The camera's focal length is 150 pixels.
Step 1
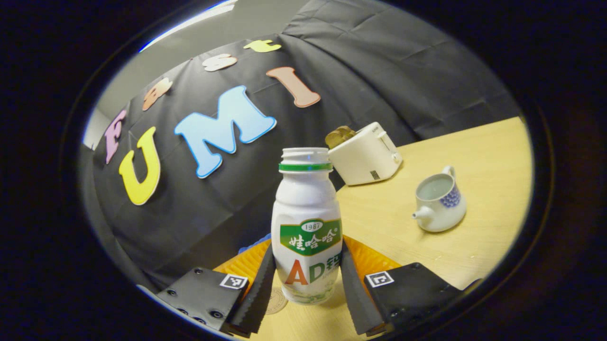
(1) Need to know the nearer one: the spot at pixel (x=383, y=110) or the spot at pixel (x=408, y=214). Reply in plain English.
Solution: Of the spot at pixel (x=383, y=110) and the spot at pixel (x=408, y=214), the lower depth value goes to the spot at pixel (x=408, y=214).
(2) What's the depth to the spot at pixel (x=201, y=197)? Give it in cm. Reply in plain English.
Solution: Measured from the camera, the spot at pixel (x=201, y=197) is 48.8 centimeters away.
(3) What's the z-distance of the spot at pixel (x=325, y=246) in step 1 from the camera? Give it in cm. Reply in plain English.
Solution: The distance from the camera to the spot at pixel (x=325, y=246) in step 1 is 10.1 centimeters.
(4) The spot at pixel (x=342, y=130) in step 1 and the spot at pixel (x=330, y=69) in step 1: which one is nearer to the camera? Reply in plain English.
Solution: Between the spot at pixel (x=342, y=130) in step 1 and the spot at pixel (x=330, y=69) in step 1, the one that comes first in depth is the spot at pixel (x=342, y=130) in step 1.
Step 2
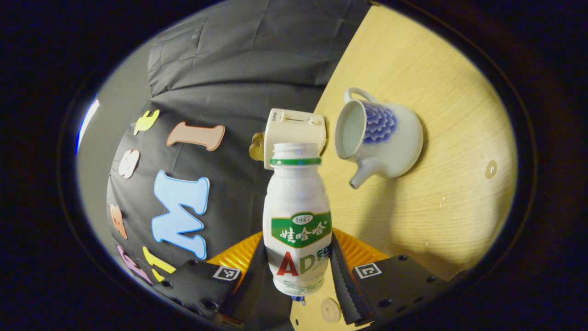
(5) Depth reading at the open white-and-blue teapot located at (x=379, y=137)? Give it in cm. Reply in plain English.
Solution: Relative to the camera, the open white-and-blue teapot located at (x=379, y=137) sits at a depth of 11.6 centimeters.
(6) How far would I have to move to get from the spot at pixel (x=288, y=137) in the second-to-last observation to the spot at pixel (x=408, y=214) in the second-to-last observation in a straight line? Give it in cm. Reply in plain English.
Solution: Measured point to point, the spot at pixel (x=288, y=137) in the second-to-last observation and the spot at pixel (x=408, y=214) in the second-to-last observation are 53.1 centimeters apart.
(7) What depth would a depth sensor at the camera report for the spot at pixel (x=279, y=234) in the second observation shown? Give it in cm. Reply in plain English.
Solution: The range from the camera to the spot at pixel (x=279, y=234) in the second observation shown is 9.5 centimeters.
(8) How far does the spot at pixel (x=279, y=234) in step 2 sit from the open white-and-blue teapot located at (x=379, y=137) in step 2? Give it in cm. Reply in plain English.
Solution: Straight-line distance, the open white-and-blue teapot located at (x=379, y=137) in step 2 to the spot at pixel (x=279, y=234) in step 2: 12.5 centimeters.
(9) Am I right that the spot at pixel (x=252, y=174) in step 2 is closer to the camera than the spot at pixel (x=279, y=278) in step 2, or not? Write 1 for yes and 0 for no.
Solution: 0
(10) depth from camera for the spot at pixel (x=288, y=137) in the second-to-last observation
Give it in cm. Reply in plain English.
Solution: The estimated depth of the spot at pixel (x=288, y=137) in the second-to-last observation from the camera is 61.5 centimeters.
